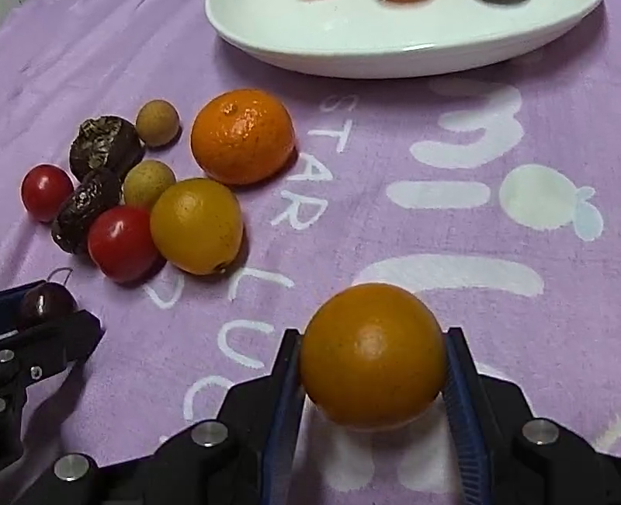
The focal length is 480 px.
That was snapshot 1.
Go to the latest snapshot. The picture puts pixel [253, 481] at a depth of 0.070 m.
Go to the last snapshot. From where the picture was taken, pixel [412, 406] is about 0.103 m away.
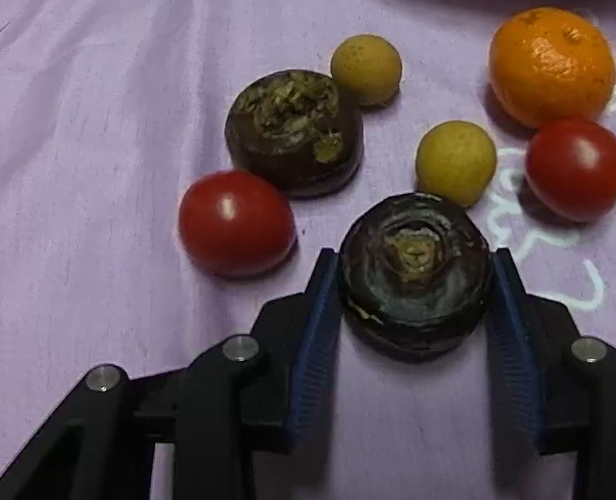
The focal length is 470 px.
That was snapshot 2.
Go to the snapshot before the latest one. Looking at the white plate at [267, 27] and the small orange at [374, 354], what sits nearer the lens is the small orange.
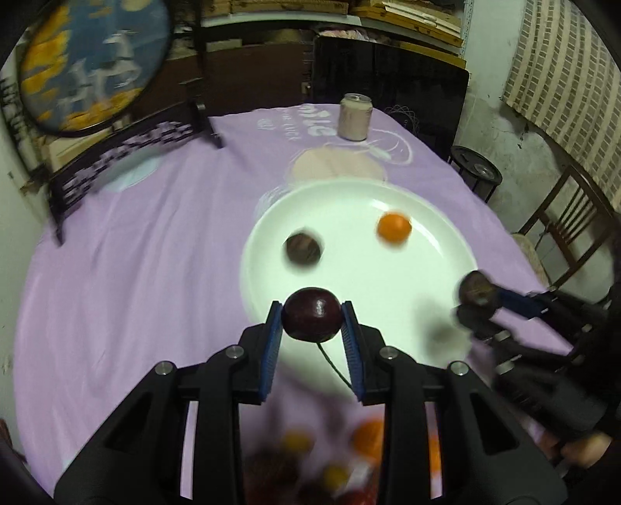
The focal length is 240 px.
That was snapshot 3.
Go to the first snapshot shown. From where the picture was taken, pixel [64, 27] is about 0.400 m away.
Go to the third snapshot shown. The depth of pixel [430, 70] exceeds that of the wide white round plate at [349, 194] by 0.589 m.
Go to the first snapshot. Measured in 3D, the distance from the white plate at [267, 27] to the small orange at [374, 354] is 0.244 m.
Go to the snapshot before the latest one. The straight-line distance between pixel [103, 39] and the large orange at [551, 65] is 0.191 m.
